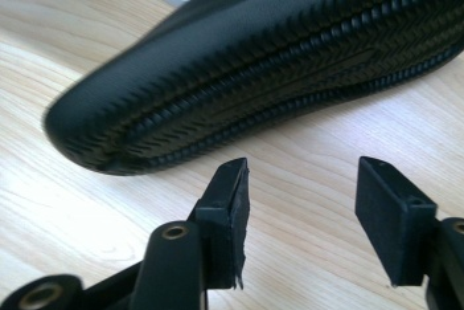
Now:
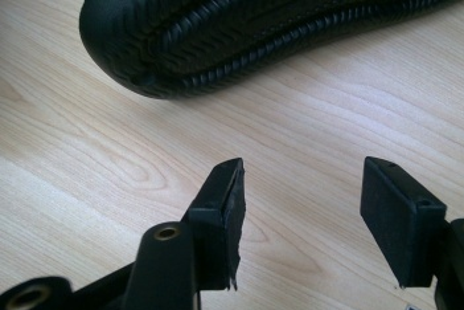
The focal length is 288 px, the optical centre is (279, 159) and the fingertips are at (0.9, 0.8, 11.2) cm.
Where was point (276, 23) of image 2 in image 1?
[240, 113]
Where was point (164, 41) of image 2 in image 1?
[128, 137]
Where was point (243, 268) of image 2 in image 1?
out of view
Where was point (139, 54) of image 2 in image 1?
[103, 149]
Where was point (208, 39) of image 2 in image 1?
[171, 132]
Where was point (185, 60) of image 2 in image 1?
[150, 148]
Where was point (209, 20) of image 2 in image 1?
[171, 119]
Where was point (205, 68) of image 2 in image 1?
[171, 151]
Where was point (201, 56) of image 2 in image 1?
[166, 144]
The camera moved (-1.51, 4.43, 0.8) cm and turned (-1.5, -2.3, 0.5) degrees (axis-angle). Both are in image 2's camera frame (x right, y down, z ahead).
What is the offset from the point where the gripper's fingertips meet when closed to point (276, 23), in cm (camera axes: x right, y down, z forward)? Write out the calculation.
Same point in image 1: (240, 113)
Lens distortion: small
Without the rotation = (240, 113) rotated by (1.5, 2.3, -0.5) degrees = (251, 106)
Shift in y = 106 - 23 = 83 px
Pixels from centre = 106 - 159 = -53 px
Depth = (focal length * move down - pixels from centre * move ahead) / shift = (288 * 4.43 - (-53) * 0.8) / 83 = (1275.84 - (-42.4)) / 83 = 1318.24 / 83 = 15.9 cm
Right of the camera = (x - centre x) * depth / focal length = (276 - 279) * 15.9 / 288 = -0.2 cm
Down from the camera = (y - centre y) * depth / focal length = (23 - 159) * 15.9 / 288 = -7.5 cm
Offset = (right, down, depth) - fingertips = (-0.2, -7.5, 15.9) - (0.9, 0.8, 11.2) = (-1.1, -8.3, 4.7) cm
Between the fingers? no
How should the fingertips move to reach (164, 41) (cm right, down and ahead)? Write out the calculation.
Same point in image 1: (128, 137)
Lens distortion: small
Without the rotation = (128, 137) rotated by (1.5, 2.3, -0.5) degrees = (142, 131)
Shift in y = 131 - 41 = 90 px
Pixels from centre = 131 - 159 = -28 px
Depth = (focal length * move down - pixels from centre * move ahead) / shift = (288 * 4.43 - (-28) * 0.8) / 90 = (1275.84 - (-22.4)) / 90 = 1298.24 / 90 = 14.4 cm
Right of the camera = (x - centre x) * depth / focal length = (164 - 279) * 14.4 / 288 = -5.8 cm
Down from the camera = (y - centre y) * depth / focal length = (41 - 159) * 14.4 / 288 = -5.9 cm
Offset = (right, down, depth) - fingertips = (-5.8, -5.9, 14.4) - (0.9, 0.8, 11.2) = (-6.7, -6.7, 3.2) cm
Between the fingers? no
